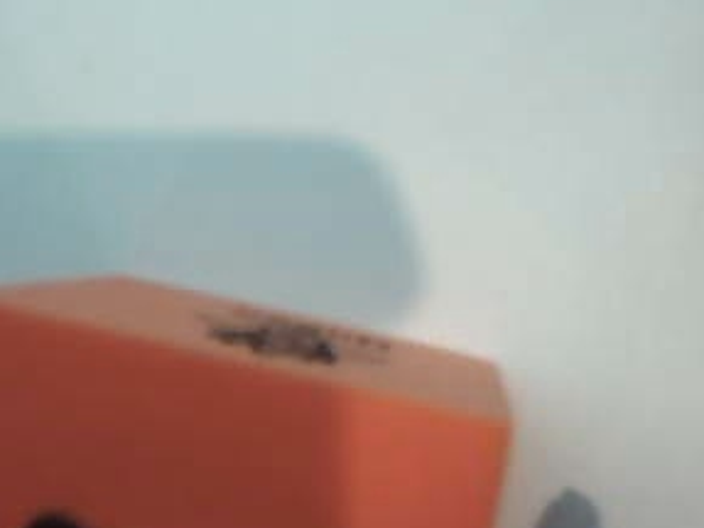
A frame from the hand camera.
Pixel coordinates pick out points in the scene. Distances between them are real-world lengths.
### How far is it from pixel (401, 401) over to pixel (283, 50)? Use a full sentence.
The estimated distance from pixel (283, 50) to pixel (401, 401) is 2.7 inches.

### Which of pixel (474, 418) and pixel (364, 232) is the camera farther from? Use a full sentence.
Seen from the camera, of pixel (474, 418) and pixel (364, 232) the further one is pixel (364, 232).

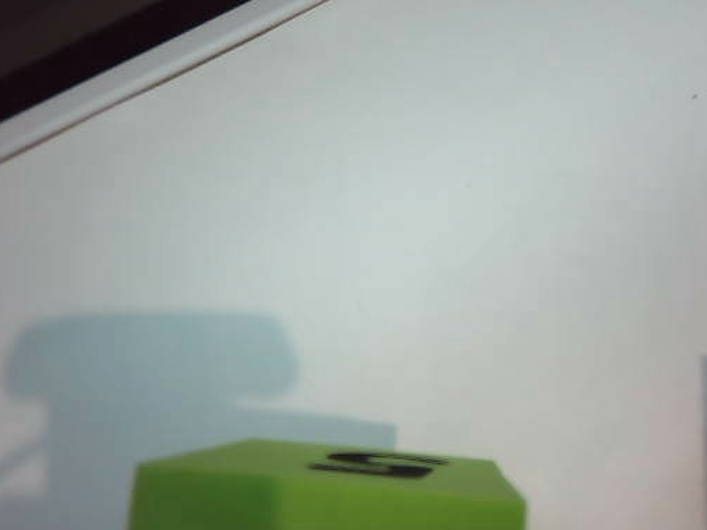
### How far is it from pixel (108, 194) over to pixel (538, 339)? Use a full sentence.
The estimated distance from pixel (538, 339) to pixel (108, 194) is 5.9 inches.

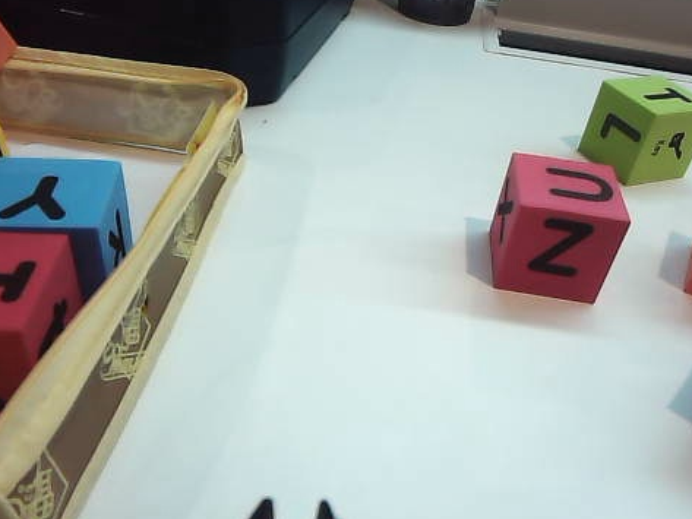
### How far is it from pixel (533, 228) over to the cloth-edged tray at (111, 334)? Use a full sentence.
The estimated distance from the cloth-edged tray at (111, 334) to pixel (533, 228) is 7.4 inches.

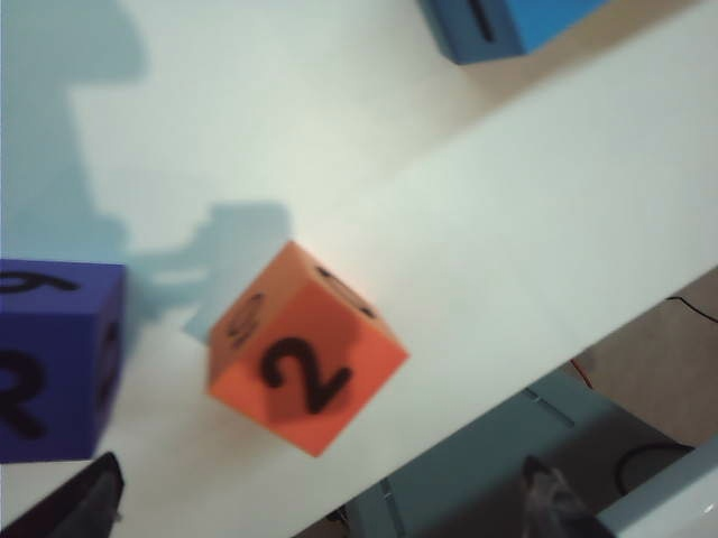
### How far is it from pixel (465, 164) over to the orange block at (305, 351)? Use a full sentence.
The estimated distance from the orange block at (305, 351) to pixel (465, 164) is 4.3 inches.

